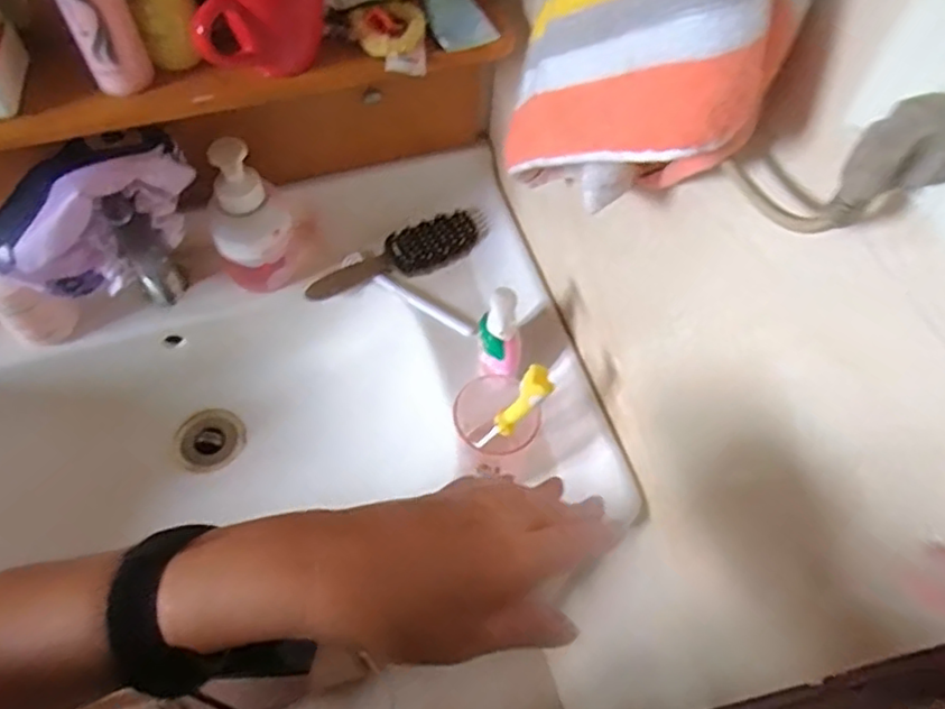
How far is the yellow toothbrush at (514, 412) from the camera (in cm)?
64.0
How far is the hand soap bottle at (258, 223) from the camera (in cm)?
75.9
